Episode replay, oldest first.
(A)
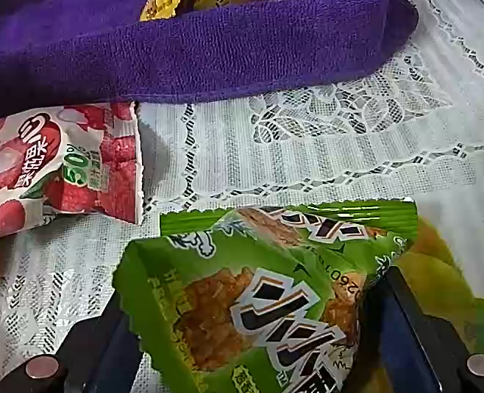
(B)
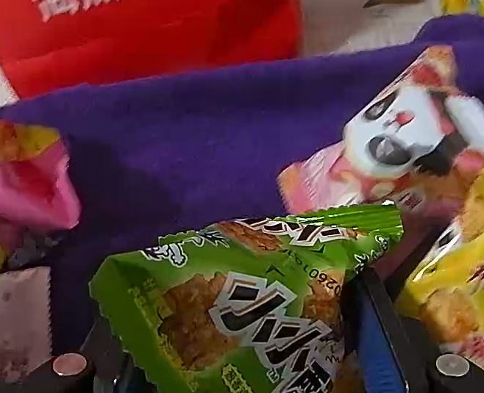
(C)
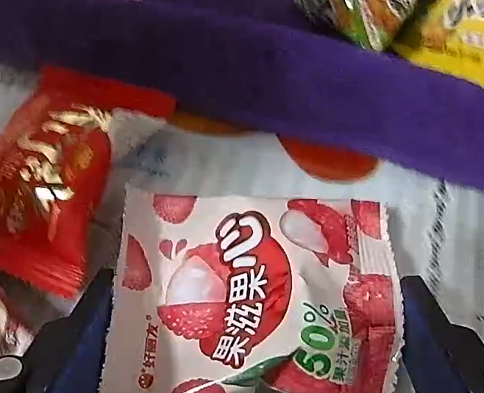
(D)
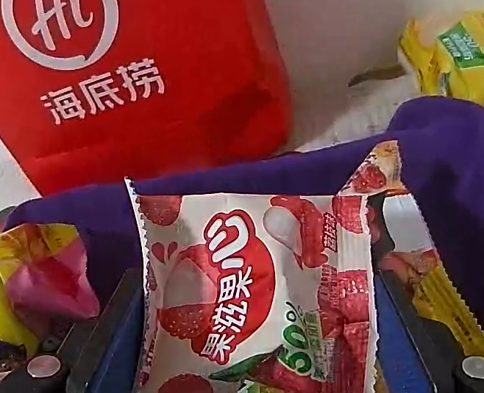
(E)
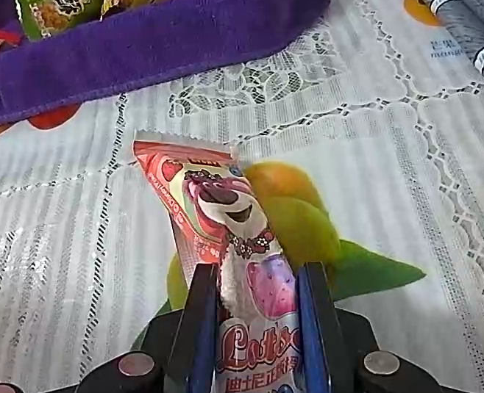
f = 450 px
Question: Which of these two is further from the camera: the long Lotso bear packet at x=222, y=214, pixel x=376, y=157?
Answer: Pixel x=376, y=157 is farther.

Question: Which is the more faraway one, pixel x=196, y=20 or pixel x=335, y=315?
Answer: Pixel x=196, y=20.

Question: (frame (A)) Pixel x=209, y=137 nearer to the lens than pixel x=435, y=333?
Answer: Nope.

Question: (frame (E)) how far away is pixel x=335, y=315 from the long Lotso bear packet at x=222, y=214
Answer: Somewhere around 4.1 cm.

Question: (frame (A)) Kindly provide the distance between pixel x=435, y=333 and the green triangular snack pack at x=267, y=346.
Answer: Around 3.5 cm.

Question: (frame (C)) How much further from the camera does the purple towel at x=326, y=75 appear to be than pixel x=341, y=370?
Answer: Approximately 2.5 cm.

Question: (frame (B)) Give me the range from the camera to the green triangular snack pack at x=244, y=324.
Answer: The depth is 9.8 cm.

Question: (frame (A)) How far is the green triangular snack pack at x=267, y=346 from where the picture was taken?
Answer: 9.3 cm, roughly.

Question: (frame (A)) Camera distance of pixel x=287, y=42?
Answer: Maybe 15.9 cm.

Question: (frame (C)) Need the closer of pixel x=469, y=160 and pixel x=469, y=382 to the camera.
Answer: Going with pixel x=469, y=382.

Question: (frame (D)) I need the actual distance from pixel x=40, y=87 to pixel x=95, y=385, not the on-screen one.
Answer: 26.8 cm

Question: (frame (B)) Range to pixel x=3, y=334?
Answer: It's about 15.5 cm away.

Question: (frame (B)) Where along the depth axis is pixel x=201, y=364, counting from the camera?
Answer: Roughly 9.5 cm from the viewpoint.

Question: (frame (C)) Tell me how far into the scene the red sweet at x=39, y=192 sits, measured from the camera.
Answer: It's 11.9 cm away.

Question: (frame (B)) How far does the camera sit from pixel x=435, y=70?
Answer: The depth is 15.1 cm.

